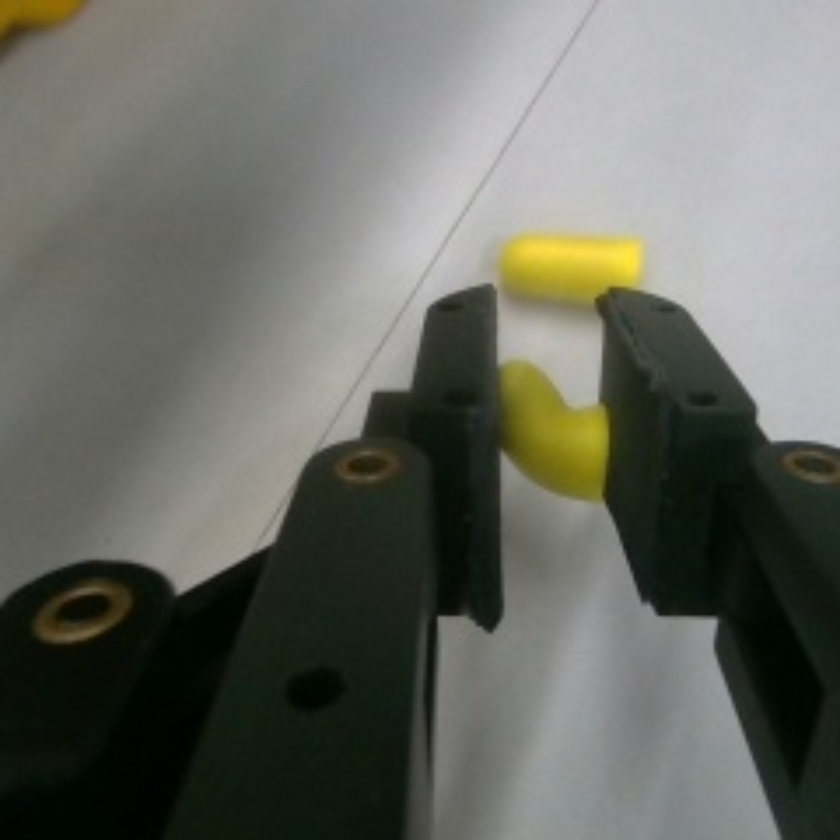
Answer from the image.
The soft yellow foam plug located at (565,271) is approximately one centimetre in width.
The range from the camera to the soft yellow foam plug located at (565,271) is thirteen centimetres.
